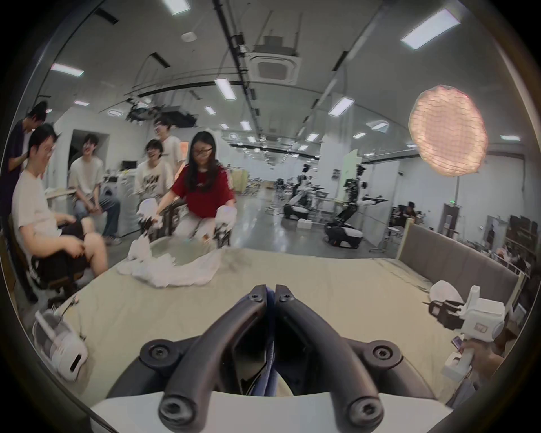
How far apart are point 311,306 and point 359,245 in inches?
110.57

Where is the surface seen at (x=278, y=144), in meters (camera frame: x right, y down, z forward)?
(0.396, -3.636, 7.486)

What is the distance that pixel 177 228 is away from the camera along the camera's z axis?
108.4cm

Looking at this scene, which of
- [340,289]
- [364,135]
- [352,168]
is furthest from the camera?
[364,135]

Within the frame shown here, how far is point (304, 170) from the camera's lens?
419.0 centimetres

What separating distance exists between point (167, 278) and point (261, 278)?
0.45 metres

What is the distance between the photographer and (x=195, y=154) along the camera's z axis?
43.02 inches

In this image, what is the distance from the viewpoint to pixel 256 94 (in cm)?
560.1

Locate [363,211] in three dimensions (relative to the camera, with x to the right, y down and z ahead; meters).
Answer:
(2.253, -0.145, 3.470)

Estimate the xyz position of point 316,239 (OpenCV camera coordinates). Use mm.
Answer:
(869, 440, 2981)

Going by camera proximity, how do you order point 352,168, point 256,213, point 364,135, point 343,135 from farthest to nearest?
1. point 364,135
2. point 343,135
3. point 256,213
4. point 352,168

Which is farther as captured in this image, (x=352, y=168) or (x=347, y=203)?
(x=352, y=168)

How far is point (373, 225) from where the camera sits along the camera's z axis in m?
2.94

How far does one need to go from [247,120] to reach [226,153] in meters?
1.91

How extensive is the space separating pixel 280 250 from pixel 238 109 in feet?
22.28

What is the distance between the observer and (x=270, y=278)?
0.77 meters

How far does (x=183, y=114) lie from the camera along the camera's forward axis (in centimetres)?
493.6

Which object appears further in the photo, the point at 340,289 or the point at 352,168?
the point at 352,168

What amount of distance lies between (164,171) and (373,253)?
3.51 m

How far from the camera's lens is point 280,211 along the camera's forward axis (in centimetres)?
509.0

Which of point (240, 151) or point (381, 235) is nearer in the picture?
point (381, 235)

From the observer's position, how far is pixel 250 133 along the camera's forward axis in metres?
7.18

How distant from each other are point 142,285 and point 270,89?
733.1 centimetres
